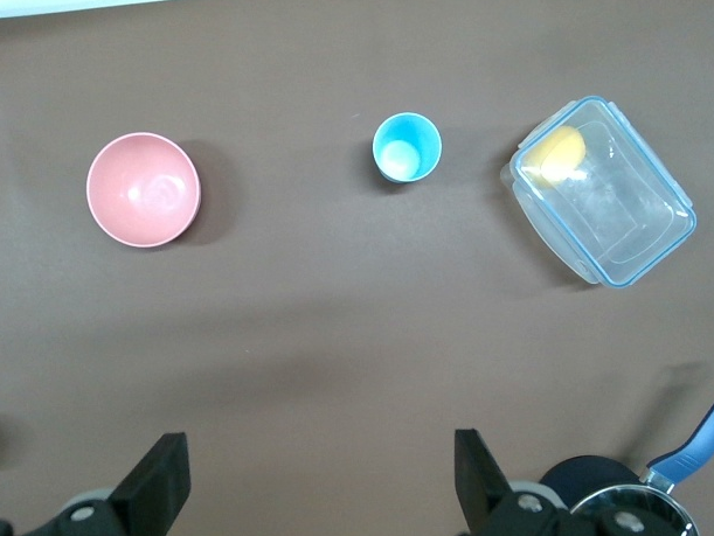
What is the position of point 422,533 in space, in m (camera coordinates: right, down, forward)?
(0.089, 0.360, 0.606)

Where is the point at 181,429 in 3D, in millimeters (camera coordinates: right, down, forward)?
(-234, 215, 596)

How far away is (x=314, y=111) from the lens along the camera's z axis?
58.2cm

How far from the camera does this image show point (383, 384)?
1.957 feet

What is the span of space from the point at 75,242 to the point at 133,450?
28.7 cm

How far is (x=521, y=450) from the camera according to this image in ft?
1.978

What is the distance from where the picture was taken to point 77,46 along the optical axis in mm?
577

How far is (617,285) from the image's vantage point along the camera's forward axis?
0.522m

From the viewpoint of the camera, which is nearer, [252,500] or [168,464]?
[168,464]

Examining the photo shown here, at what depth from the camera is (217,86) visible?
22.84 inches

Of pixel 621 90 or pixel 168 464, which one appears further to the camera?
pixel 621 90

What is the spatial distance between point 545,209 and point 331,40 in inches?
13.42

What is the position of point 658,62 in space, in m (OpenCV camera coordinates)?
(0.389, -0.266, 0.583)

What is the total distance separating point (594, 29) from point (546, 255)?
11.66 inches

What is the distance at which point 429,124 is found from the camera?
1.684 ft

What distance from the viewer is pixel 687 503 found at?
60.4 centimetres

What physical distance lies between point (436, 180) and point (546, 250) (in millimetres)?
171

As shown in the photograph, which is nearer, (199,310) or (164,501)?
(164,501)

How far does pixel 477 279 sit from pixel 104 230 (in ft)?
1.527

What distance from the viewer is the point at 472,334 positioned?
1.954 feet

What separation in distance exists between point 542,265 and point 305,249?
31.1 centimetres
